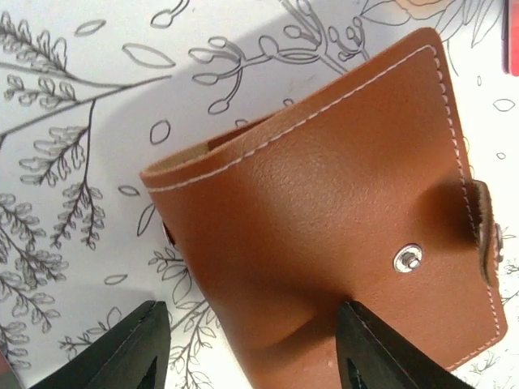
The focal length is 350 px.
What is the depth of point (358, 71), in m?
0.076
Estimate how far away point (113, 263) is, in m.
0.089
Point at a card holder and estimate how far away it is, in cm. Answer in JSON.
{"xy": [323, 207], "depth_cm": 8.2}
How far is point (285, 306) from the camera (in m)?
0.088
